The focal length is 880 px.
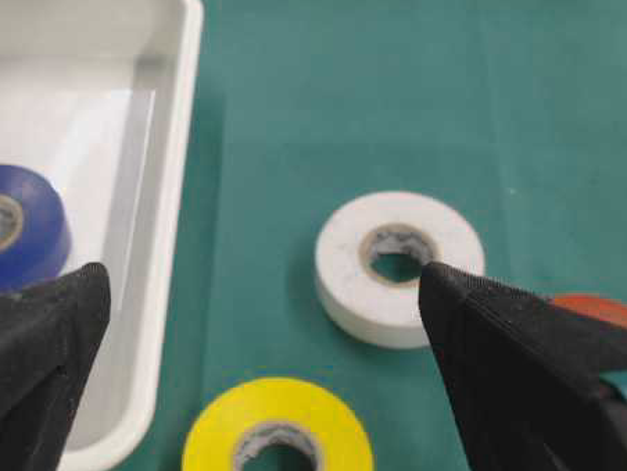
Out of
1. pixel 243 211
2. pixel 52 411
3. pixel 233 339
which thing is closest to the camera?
pixel 52 411

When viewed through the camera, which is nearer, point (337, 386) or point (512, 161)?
point (337, 386)

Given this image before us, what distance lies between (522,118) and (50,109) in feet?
0.853

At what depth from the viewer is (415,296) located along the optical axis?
395 mm

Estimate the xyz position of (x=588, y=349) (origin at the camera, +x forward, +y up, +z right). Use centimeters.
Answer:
(11.3, -1.4, 3.5)

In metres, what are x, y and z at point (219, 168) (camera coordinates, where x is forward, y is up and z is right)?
(0.463, 0.035, -0.049)

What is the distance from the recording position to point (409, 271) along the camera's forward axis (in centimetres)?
42.5

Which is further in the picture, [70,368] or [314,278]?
[314,278]

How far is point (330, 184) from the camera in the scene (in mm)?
458

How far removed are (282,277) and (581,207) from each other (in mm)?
157

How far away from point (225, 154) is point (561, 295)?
0.602ft

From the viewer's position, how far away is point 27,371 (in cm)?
12.0

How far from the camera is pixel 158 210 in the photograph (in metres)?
0.392

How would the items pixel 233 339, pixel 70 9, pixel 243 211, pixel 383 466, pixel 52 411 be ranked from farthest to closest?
pixel 70 9 > pixel 243 211 > pixel 233 339 > pixel 383 466 > pixel 52 411

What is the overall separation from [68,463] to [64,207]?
0.145 meters

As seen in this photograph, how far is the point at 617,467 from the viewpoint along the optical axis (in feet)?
0.309

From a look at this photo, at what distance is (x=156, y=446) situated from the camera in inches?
14.48

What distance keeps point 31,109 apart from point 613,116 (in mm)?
321

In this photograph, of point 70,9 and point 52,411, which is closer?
point 52,411

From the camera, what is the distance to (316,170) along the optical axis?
18.28 inches

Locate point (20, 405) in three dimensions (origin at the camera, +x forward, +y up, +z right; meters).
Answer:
(0.135, -0.026, -0.046)

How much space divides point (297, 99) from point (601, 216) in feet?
0.565

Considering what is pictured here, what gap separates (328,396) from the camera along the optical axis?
364mm
